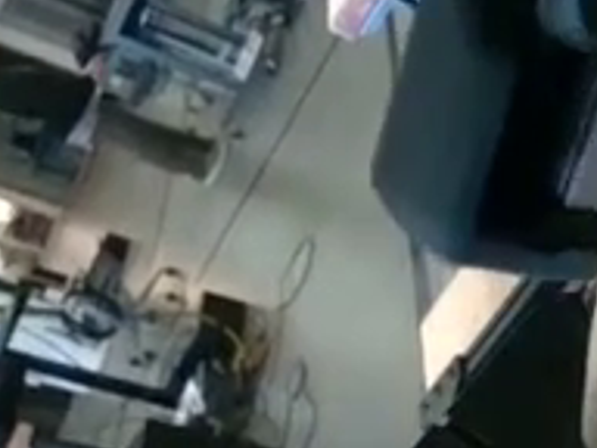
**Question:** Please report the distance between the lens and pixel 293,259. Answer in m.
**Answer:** 4.492 meters

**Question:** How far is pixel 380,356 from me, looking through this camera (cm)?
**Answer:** 327.8 centimeters

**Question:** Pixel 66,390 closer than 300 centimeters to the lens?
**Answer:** nope

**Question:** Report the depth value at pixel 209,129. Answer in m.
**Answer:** 5.134 meters

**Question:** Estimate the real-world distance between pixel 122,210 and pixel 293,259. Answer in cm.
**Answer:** 94.9 centimeters

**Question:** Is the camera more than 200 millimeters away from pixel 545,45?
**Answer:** nope

